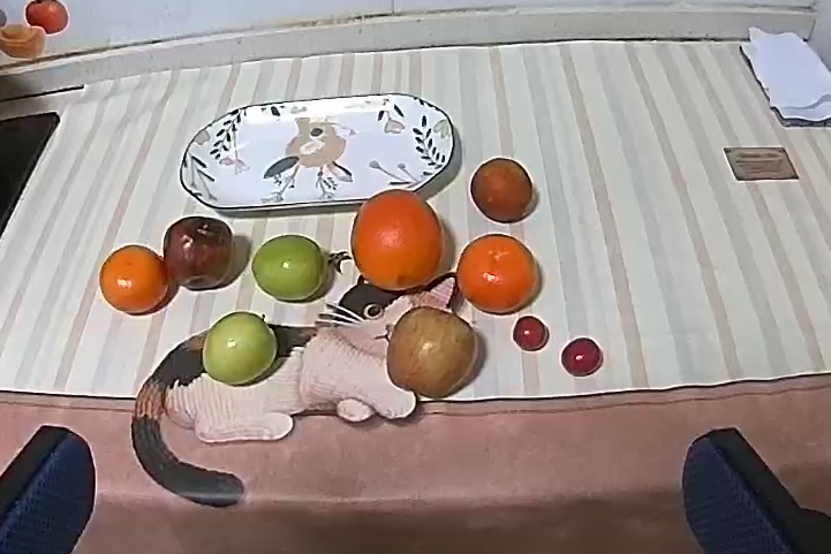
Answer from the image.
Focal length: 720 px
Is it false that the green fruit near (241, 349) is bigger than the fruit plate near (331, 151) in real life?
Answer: yes
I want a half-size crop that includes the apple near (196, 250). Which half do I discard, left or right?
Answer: right
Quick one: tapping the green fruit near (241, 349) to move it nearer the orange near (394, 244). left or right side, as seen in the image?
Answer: left
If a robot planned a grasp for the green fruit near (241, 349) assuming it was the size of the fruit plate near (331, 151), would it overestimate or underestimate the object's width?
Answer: overestimate
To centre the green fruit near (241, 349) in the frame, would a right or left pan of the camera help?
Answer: left
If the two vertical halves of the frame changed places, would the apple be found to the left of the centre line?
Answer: no
